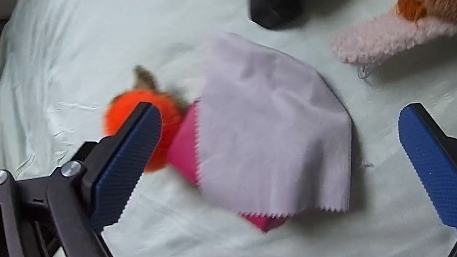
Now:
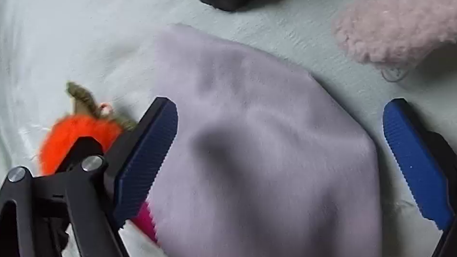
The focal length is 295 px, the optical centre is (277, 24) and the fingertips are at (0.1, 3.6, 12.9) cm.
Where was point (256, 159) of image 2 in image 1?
[276, 120]
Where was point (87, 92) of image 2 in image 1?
[151, 74]
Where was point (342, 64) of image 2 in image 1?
[335, 66]
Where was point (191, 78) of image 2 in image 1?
[238, 69]
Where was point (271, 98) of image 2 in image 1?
[289, 83]
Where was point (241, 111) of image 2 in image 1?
[269, 91]
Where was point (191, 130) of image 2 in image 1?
[234, 101]
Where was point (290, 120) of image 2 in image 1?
[300, 98]
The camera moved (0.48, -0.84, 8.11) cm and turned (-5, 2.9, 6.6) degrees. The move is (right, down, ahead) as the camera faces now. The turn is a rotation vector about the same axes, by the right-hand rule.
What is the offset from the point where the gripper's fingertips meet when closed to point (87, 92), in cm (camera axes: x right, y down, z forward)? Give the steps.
In image 1: (151, 74)
Lens distortion: too large to triangulate
Estimated depth ~ 16.7 cm
Right of the camera ~ -13.0 cm
Down from the camera ~ 4.7 cm
From the fingertips = (right, down, depth) - fingertips = (-13.0, 4.7, 16.7) - (0.1, 3.6, 12.9) = (-13.1, 1.1, 3.8) cm
Would the fingertips close on that exact spot? no
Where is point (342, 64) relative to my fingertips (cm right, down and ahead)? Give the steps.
In image 1: (335, 66)
Lens distortion: small
Corrected for the turn = (335, 66) rotated by (5, -2.9, -6.6) degrees = (322, 34)
Disparity in y = 34 - 64 = -30 px
Pixels from centre = 34 - 24 = 10 px
Depth = (focal length * move down - pixels from centre * move ahead) / disparity = (295 * (-0.84) - 10 * 8.11) / (-30) = (-247.8 - 81.1) / (-30) = -328.9 / (-30) = 11.0 cm
Right of the camera = (x - centre x) * depth / focal length = (342 - 277) * 11.0 / 295 = 2.4 cm
Down from the camera = (y - centre y) * depth / focal length = (64 - 24) * 11.0 / 295 = 1.5 cm
From the fingertips = (right, down, depth) - fingertips = (2.4, 1.5, 11.0) - (0.1, 3.6, 12.9) = (2.3, -2.1, -1.9) cm
Would the fingertips close on that exact spot? no
